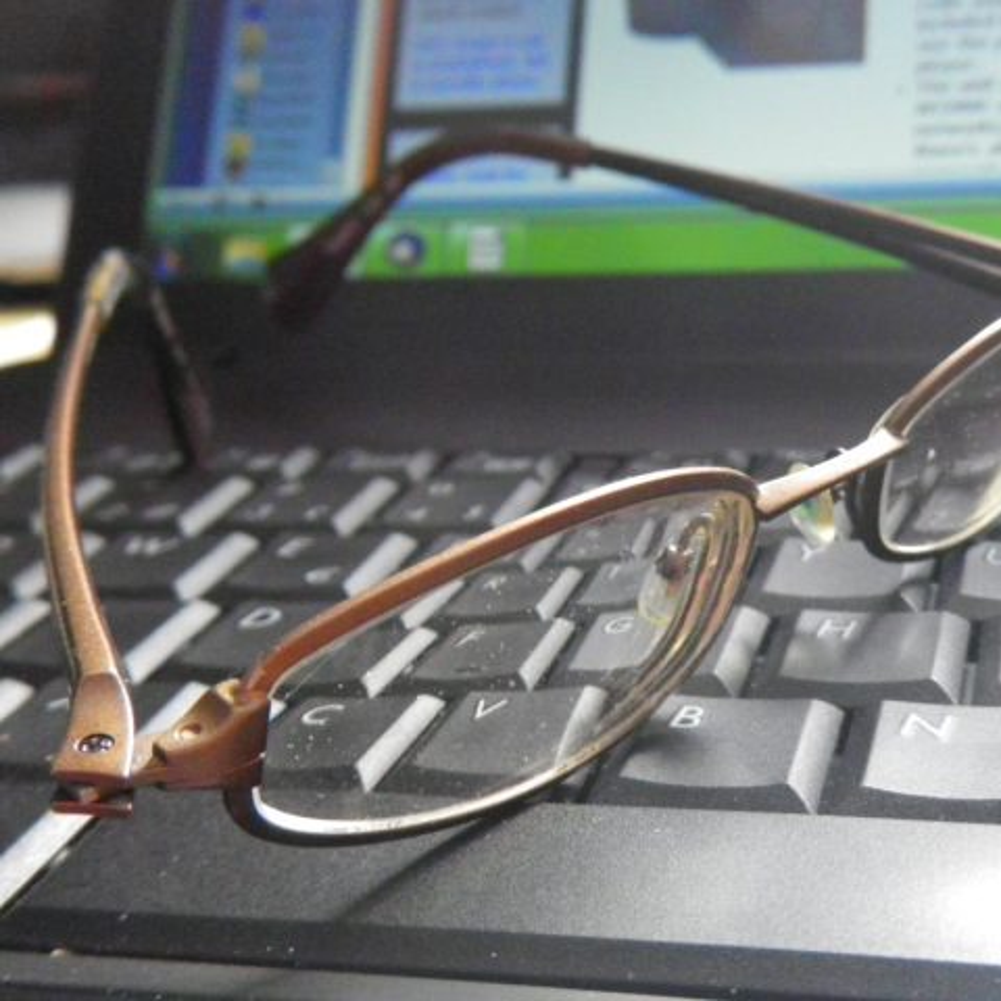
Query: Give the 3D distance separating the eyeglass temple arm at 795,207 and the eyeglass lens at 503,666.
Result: 8.2 cm
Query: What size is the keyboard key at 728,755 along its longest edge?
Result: 1.8 cm
